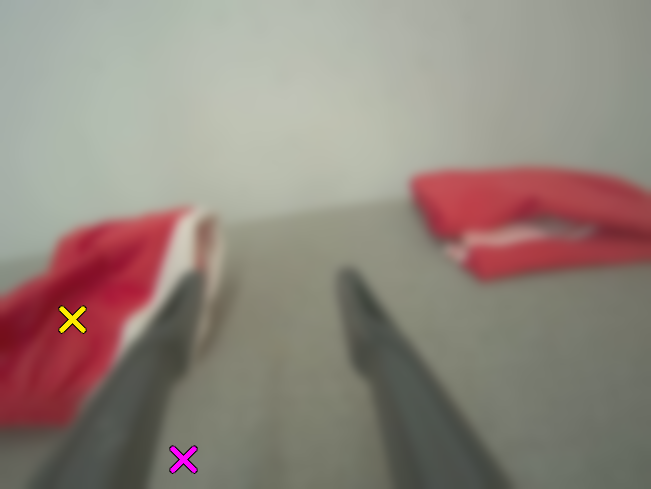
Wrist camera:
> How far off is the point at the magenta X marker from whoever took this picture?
approx. 16.4 cm
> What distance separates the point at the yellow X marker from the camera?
approx. 18.1 cm
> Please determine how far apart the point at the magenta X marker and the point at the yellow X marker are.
approx. 10.9 cm
